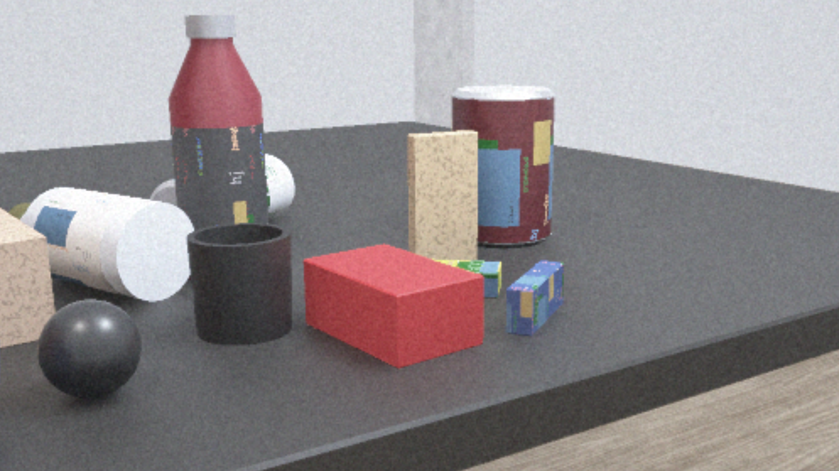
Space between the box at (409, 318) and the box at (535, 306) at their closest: 2 cm
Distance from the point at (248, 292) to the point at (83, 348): 10 cm
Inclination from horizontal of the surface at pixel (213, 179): 90 degrees
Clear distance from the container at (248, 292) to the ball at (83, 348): 5 cm
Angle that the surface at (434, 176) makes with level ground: 90 degrees
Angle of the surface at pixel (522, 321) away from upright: 0 degrees
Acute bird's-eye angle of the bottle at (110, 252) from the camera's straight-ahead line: 55 degrees
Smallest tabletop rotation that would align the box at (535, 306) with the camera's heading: 24 degrees
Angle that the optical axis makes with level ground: 13 degrees
